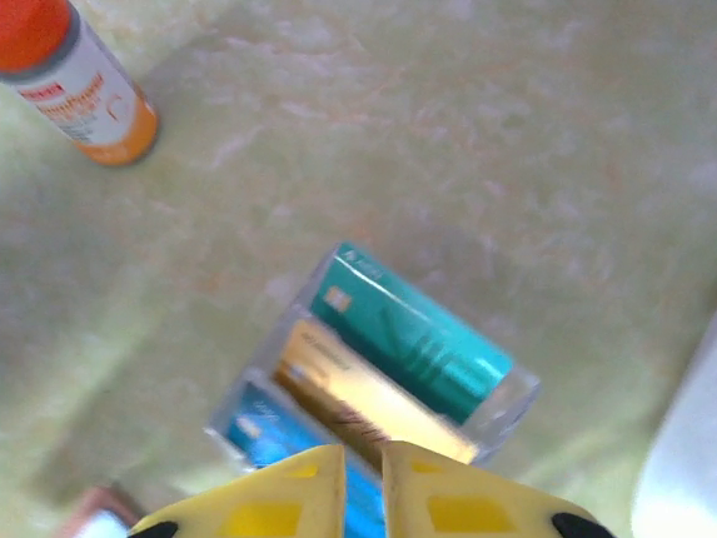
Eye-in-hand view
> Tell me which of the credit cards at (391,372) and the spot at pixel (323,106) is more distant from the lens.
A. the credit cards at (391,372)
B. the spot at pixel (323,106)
B
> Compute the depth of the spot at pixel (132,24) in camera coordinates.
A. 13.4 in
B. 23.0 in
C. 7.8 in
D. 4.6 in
A
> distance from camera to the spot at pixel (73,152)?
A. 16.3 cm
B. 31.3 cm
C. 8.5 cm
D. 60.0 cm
B
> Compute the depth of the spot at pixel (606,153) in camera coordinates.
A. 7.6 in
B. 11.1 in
B
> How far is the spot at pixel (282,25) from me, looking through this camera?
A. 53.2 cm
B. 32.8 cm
B
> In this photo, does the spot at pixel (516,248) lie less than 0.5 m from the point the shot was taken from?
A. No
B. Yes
B
